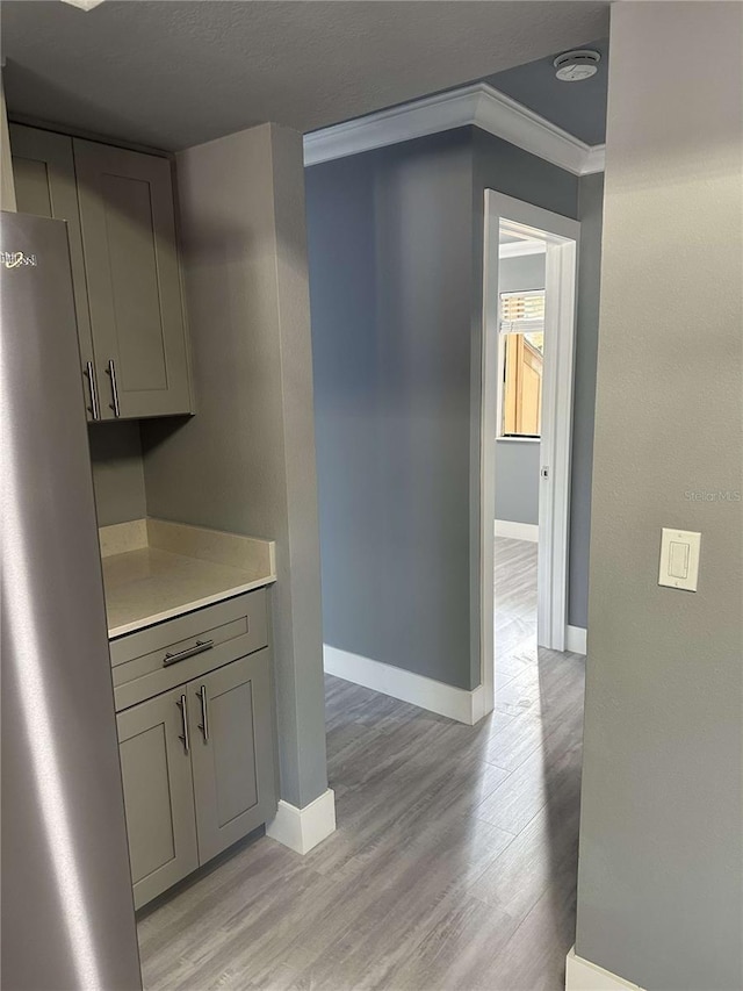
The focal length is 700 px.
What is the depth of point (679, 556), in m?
1.461
